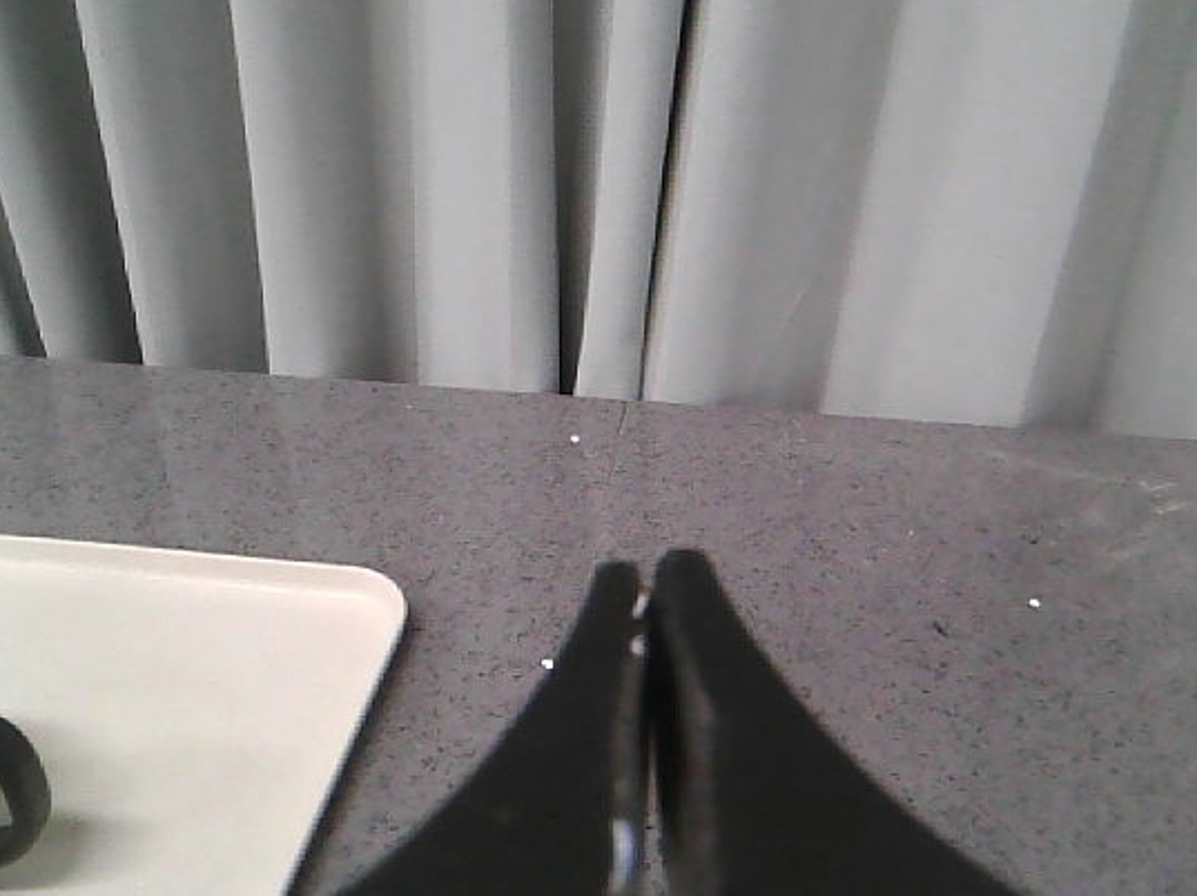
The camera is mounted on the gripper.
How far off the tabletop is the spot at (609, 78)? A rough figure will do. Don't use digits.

twenty centimetres

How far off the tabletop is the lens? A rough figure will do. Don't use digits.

thirty-five centimetres

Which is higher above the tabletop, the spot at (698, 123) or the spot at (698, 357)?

the spot at (698, 123)

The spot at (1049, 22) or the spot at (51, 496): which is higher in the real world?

the spot at (1049, 22)

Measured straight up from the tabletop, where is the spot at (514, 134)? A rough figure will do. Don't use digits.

seventeen centimetres

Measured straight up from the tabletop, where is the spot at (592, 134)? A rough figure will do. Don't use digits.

seventeen centimetres

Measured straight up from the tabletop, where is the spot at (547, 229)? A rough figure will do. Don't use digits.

eleven centimetres

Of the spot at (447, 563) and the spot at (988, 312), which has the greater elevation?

the spot at (988, 312)

